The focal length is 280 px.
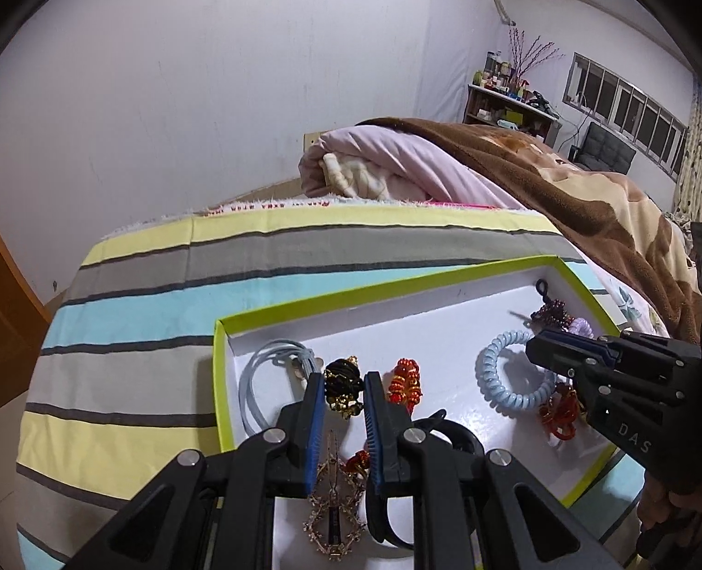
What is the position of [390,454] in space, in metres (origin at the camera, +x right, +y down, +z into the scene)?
(0.011, 0.047, 0.068)

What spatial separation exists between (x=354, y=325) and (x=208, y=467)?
12.0 centimetres

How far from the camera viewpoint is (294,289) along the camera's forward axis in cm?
19.3

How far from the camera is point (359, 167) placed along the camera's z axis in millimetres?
509

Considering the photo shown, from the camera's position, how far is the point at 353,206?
0.28m

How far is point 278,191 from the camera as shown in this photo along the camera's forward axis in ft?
4.06

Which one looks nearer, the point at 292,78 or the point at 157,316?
the point at 157,316

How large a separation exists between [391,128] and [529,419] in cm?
57.3

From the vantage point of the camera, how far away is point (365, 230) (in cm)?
24.9

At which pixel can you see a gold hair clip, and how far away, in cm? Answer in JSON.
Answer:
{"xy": [333, 512], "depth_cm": 9.3}

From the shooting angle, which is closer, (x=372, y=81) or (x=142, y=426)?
(x=142, y=426)

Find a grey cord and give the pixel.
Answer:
(273, 360)

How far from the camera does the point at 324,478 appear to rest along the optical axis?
4.17 inches

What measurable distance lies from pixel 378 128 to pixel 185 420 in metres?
0.57

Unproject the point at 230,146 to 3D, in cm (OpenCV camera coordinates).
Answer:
(-47.0, -56.1, 95.8)

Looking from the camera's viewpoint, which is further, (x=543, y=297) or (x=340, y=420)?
(x=543, y=297)

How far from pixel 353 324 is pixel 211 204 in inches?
44.24

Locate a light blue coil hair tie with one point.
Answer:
(508,373)

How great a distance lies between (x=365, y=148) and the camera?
496 mm

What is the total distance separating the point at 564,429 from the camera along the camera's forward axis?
0.12m
